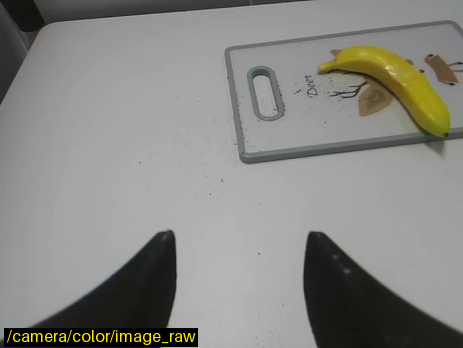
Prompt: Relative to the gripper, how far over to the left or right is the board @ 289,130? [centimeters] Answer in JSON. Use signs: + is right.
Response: {"right_cm": 6.7}

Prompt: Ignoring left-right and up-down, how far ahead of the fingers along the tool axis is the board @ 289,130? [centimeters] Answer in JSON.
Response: {"answer_cm": 32.6}

